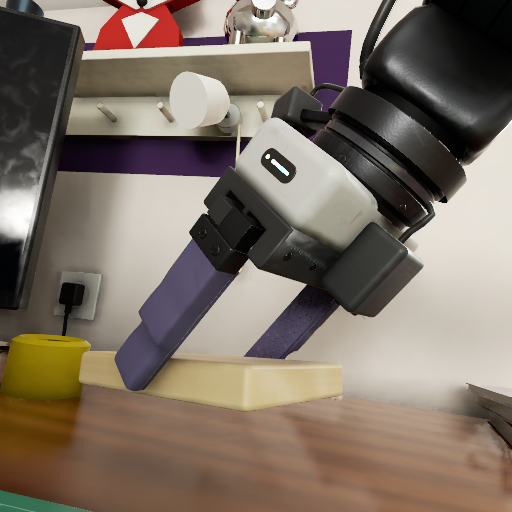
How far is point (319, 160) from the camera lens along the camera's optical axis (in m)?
0.135

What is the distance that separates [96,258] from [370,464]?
596 millimetres

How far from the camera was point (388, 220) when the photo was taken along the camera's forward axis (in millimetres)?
172

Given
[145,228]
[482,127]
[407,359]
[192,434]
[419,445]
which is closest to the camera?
[482,127]

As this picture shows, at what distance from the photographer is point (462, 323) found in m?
0.566

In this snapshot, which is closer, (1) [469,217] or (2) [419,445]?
(2) [419,445]

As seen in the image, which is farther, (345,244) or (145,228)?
(145,228)

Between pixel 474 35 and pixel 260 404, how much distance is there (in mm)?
168

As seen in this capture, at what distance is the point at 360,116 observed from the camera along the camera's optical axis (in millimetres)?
153

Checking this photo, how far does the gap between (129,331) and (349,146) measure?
1.988 feet

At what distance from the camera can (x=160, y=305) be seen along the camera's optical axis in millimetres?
163

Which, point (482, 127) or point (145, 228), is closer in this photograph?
point (482, 127)

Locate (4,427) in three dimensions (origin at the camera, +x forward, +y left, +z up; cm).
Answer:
(26.7, 17.6, -12.0)

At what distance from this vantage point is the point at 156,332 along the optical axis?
0.526 feet

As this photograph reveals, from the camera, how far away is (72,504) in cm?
17.9

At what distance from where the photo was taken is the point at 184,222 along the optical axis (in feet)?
2.266

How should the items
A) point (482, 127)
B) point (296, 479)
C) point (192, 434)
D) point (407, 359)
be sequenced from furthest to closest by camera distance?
point (407, 359), point (192, 434), point (296, 479), point (482, 127)

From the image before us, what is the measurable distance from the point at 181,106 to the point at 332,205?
1.685 ft

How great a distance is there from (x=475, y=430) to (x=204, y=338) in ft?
1.314

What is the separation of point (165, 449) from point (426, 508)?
16.7cm

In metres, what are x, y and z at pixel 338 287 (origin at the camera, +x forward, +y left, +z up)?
(0.163, -0.035, -0.013)

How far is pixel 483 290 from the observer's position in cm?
56.8

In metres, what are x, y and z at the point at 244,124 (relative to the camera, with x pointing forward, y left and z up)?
(0.682, 0.021, 0.235)
